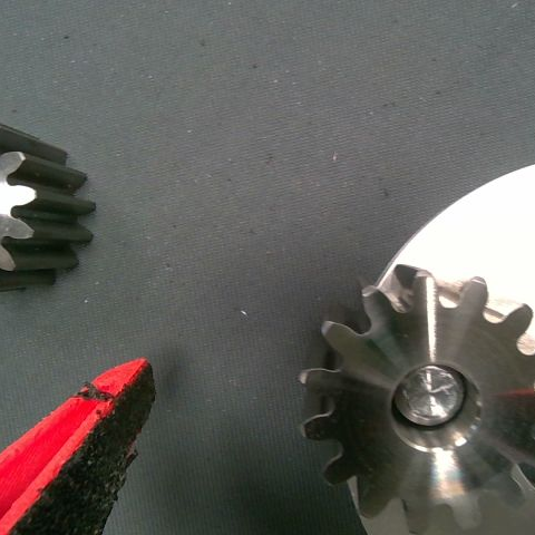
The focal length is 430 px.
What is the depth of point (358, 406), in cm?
8.1
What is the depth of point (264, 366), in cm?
11.9
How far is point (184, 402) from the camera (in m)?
0.12
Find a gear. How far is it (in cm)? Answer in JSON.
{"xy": [437, 398], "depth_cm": 8.3}
